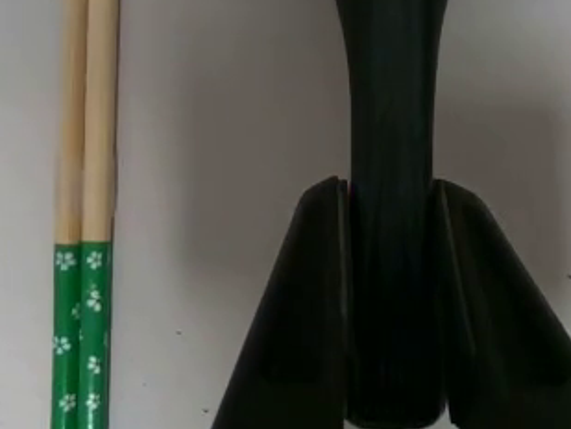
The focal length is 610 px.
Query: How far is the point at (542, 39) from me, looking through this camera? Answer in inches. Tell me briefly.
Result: The depth of the point at (542, 39) is 6.0 in.
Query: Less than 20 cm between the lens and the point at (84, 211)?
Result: yes
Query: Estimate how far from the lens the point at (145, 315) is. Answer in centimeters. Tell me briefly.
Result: The distance between the lens and the point at (145, 315) is 16.8 cm.
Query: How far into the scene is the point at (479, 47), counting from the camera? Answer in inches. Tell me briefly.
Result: The depth of the point at (479, 47) is 6.0 in.
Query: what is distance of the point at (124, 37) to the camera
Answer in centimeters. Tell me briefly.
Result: Measured from the camera, the point at (124, 37) is 16.6 cm away.
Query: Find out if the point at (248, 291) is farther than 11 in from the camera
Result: no
